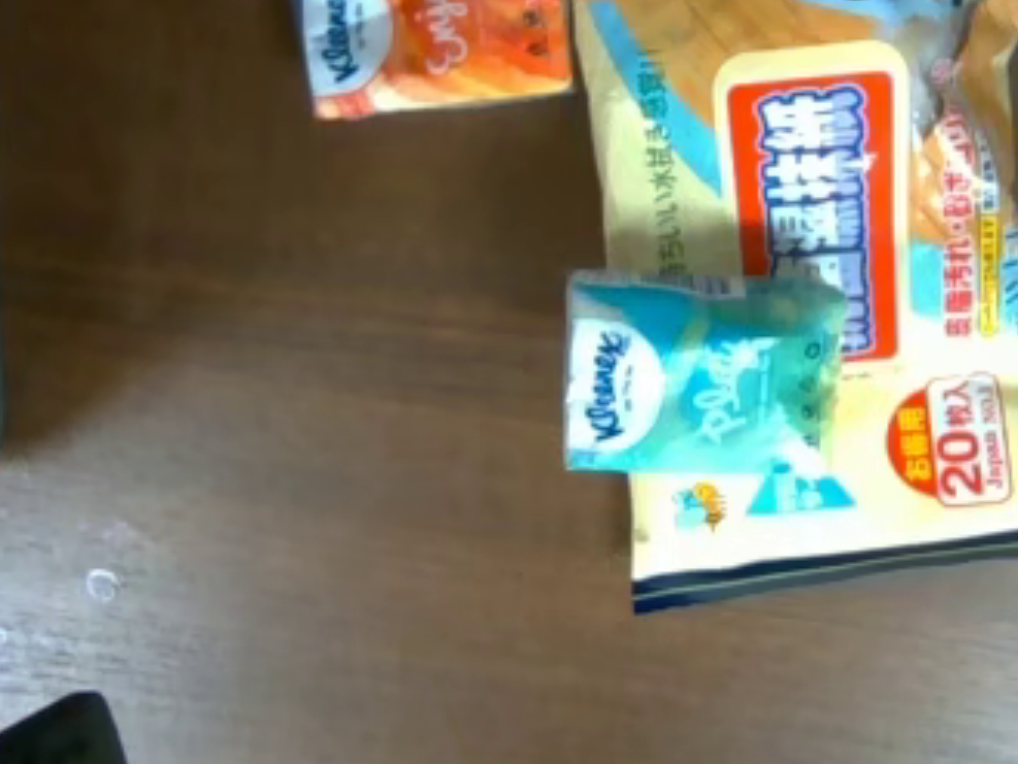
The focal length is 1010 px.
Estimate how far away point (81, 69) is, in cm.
31.2
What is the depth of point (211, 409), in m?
0.339
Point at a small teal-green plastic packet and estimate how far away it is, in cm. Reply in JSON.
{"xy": [700, 354], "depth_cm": 26.3}
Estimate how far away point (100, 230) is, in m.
0.325
